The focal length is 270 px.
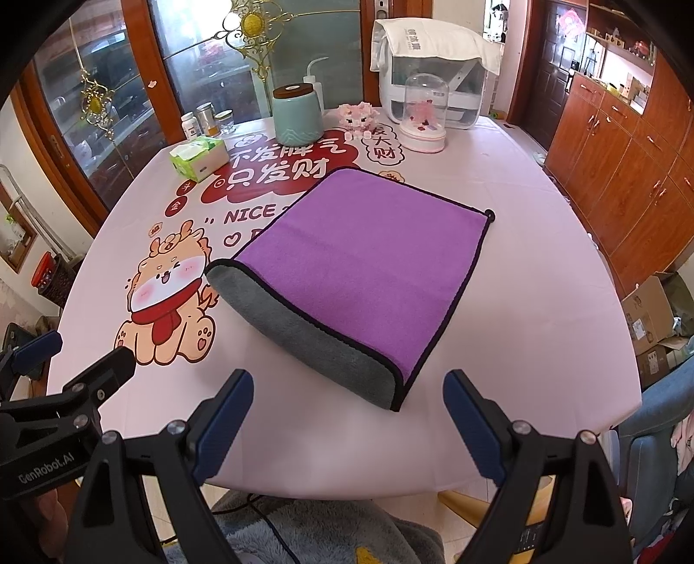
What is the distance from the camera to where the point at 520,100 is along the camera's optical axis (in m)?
1.978

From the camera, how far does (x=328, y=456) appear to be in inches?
9.23

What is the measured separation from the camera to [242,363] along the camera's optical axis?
28.8 centimetres

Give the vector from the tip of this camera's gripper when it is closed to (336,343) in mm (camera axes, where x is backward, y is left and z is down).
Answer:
(-154, 13, 12)

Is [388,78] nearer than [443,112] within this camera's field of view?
No

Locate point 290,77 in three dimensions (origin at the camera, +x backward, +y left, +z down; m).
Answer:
(-0.592, 0.175, -0.679)

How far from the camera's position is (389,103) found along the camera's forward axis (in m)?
0.516

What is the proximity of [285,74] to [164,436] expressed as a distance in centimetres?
90.4

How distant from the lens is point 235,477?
222 mm

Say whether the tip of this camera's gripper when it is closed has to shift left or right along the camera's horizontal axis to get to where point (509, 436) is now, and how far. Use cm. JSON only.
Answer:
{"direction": "right", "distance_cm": 5.1}

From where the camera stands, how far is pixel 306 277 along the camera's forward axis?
336 millimetres

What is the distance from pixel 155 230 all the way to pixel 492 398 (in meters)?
0.632

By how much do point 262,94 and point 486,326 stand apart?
887 millimetres

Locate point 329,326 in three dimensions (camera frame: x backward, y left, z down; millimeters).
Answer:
(-301, 20, 32)

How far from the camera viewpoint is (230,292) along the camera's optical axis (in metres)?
0.313

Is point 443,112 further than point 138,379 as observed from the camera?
Yes

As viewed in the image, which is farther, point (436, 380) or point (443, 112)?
point (443, 112)

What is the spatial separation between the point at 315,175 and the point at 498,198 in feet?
1.139

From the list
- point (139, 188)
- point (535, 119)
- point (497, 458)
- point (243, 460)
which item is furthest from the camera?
point (535, 119)

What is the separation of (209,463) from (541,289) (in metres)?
0.417

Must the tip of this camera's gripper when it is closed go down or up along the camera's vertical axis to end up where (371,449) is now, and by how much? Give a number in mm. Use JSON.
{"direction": "down", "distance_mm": 116}

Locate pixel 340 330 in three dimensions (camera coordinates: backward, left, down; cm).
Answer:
(-29.8, 0.8, 3.7)

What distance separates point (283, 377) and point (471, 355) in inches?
8.45

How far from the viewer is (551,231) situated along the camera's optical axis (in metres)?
0.370

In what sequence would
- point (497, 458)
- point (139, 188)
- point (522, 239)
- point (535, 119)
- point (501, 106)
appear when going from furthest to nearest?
point (501, 106)
point (535, 119)
point (139, 188)
point (522, 239)
point (497, 458)

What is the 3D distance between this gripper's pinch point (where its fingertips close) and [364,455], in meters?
0.161

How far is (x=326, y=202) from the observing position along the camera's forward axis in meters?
0.406
